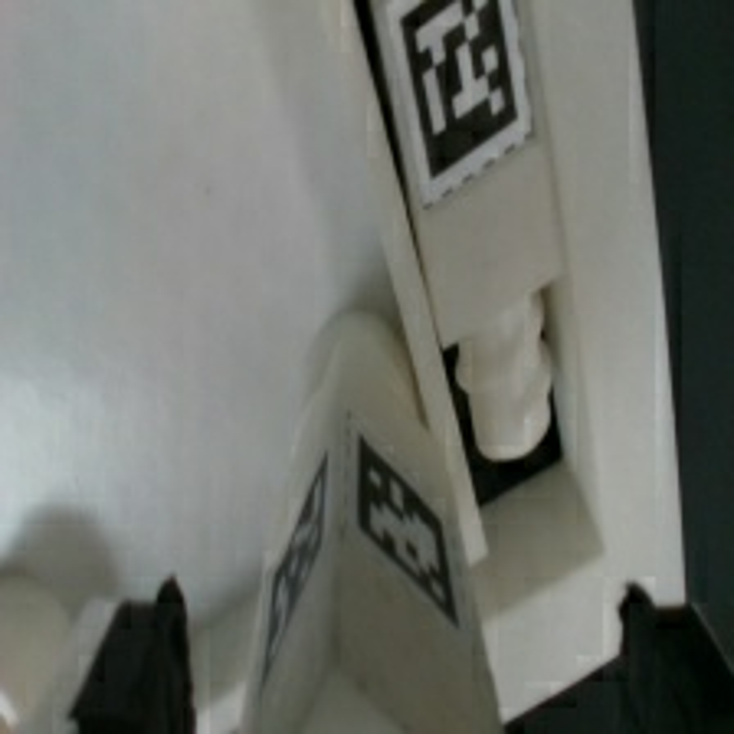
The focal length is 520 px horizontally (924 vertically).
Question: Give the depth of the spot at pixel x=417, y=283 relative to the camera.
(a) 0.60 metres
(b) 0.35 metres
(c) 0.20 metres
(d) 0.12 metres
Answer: (d)

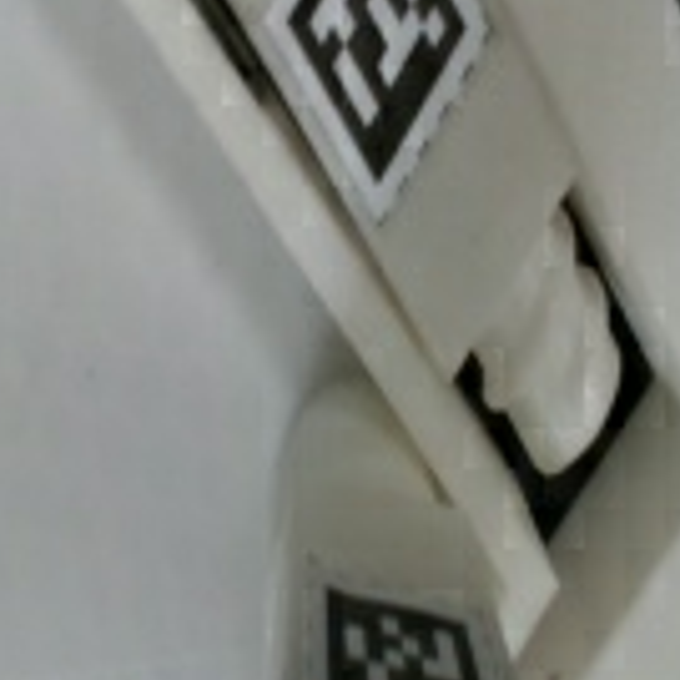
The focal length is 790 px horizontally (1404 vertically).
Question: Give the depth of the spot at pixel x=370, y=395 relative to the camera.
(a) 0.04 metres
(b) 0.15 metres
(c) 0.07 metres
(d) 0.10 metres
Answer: (b)

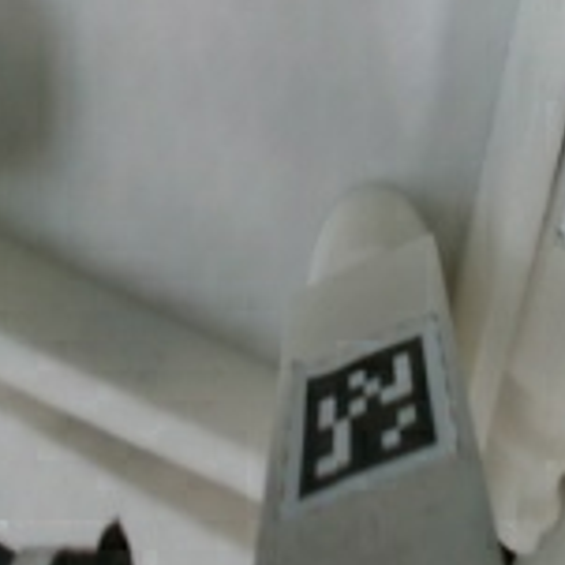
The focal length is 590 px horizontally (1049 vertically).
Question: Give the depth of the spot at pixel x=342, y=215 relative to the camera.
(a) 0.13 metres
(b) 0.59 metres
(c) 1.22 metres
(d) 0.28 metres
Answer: (a)

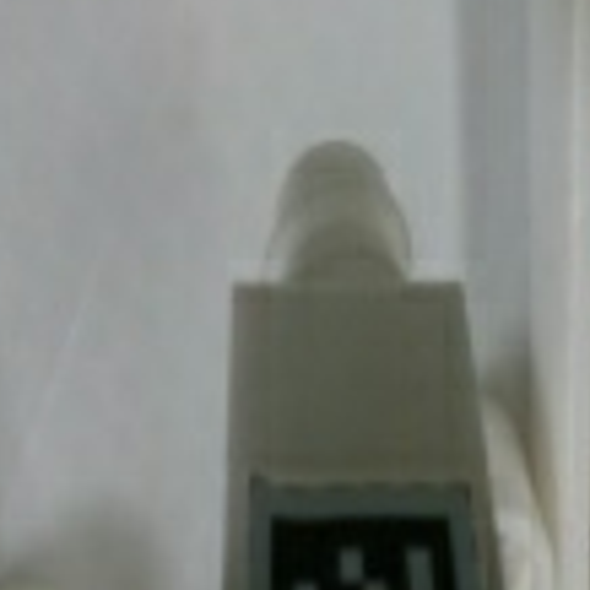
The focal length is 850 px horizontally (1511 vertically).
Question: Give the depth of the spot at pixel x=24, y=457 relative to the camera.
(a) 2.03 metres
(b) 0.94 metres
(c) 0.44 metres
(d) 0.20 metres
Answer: (d)

